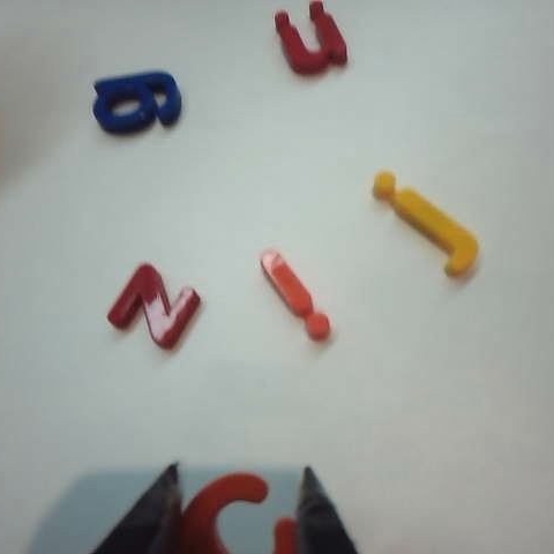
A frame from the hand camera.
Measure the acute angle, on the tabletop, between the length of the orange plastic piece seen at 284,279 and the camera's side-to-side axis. 57 deg
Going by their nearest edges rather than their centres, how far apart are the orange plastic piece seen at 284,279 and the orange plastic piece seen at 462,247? 3.7 cm
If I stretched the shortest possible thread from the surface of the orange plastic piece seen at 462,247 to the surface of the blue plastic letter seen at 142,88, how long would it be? 7.7 cm
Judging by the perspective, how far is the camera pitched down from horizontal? 67 deg
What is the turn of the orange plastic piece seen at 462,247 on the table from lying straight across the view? 55 deg
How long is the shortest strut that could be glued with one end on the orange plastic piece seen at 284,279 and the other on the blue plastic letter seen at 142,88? 6.6 cm
